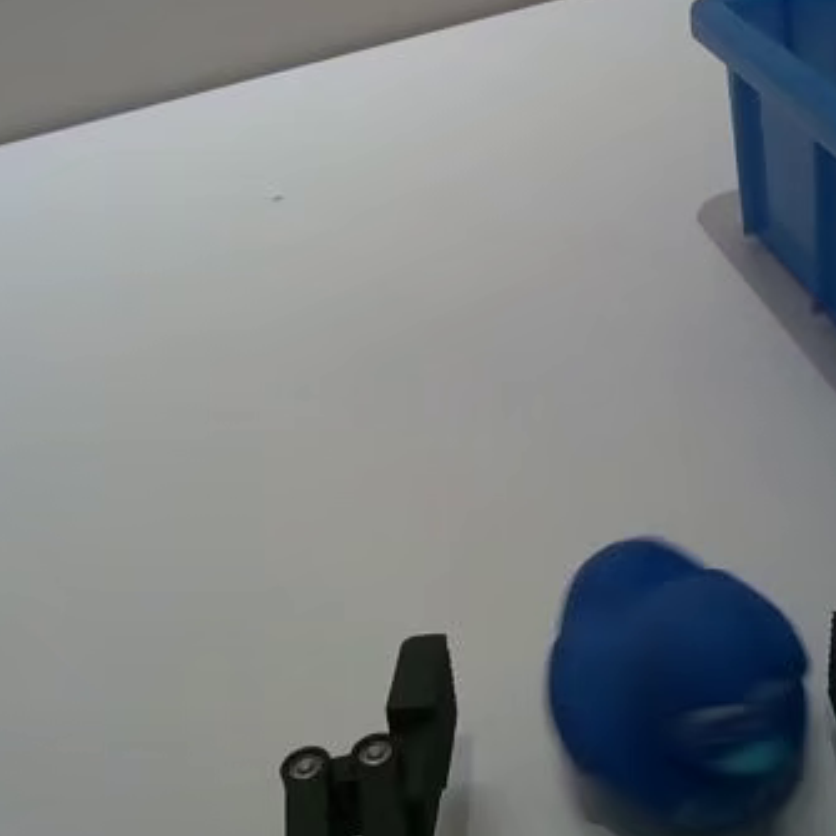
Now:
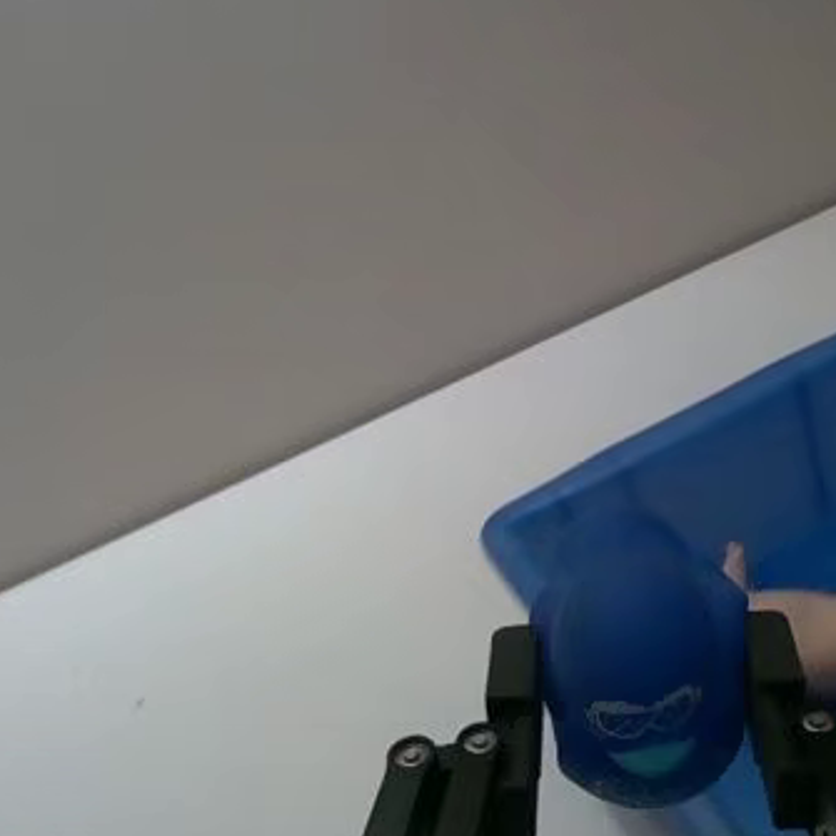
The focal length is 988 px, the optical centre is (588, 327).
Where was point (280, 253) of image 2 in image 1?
out of view
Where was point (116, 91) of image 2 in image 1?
out of view
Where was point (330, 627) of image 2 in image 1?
[477, 157]
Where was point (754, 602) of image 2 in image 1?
out of view
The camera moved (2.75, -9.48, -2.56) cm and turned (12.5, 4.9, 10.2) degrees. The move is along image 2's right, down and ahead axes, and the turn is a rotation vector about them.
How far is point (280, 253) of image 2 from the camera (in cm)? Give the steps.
Same point in image 1: out of view, so can't triangulate
Estimated depth ~ 50.9 cm
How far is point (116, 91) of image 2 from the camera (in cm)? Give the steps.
Same point in image 1: out of view, so can't triangulate
Estimated depth ~ 45.3 cm
